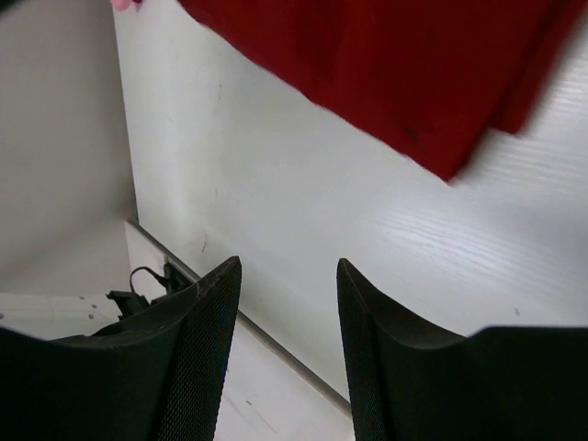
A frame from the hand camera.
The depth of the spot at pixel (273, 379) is 49.1 centimeters.
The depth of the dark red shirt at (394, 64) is 25.0 centimeters.
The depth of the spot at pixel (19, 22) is 56.6 centimeters.
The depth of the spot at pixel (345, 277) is 12.1 centimeters.
